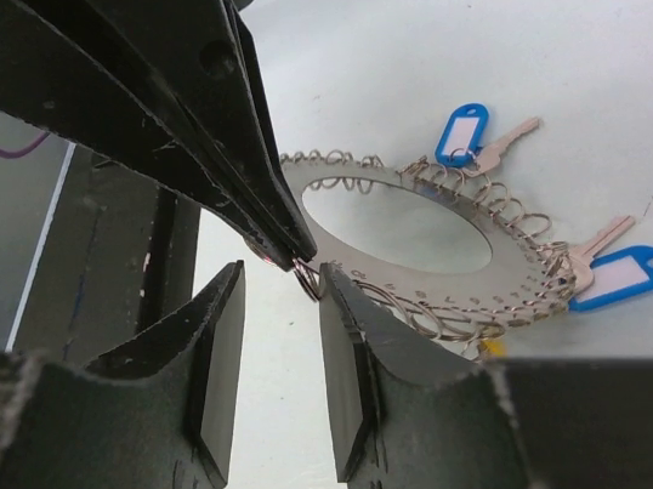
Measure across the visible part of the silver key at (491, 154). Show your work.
Actual span ≈ 4.9 cm
Edge pixels: (470, 175), (531, 117)
Span in the image = √((531 - 470)² + (175 - 117)²) = 84 px
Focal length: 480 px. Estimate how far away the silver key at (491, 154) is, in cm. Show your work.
Depth = focal length · actual span / span in the image = 480 · 4.9 / 84 = 28.0 cm
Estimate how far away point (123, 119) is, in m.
0.10
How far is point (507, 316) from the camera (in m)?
0.18
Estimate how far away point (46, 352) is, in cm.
33.9
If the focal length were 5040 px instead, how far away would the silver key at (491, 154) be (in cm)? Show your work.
Depth = focal length · actual span / span in the image = 5040 · 4.9 / 84 = 294.0 cm
